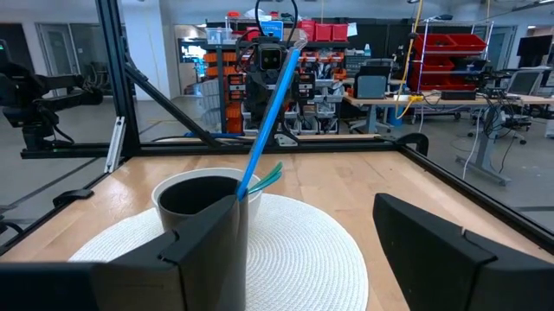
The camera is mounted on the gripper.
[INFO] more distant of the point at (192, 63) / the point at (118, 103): point at (192, 63)
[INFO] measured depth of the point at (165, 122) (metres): 4.14
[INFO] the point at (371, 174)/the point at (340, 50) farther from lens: point at (340, 50)
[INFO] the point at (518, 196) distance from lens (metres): 2.26
